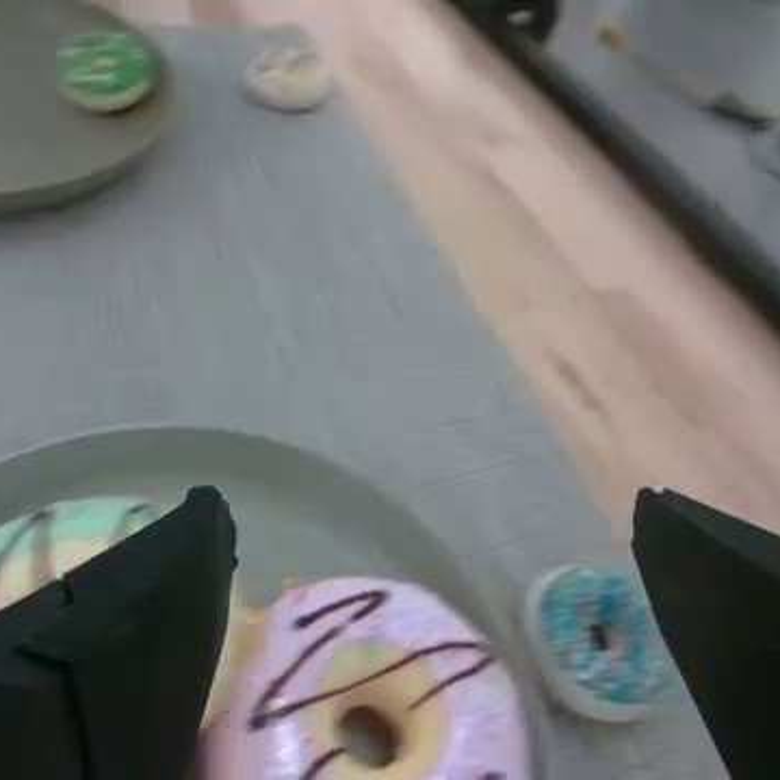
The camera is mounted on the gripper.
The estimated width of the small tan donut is 5 centimetres.
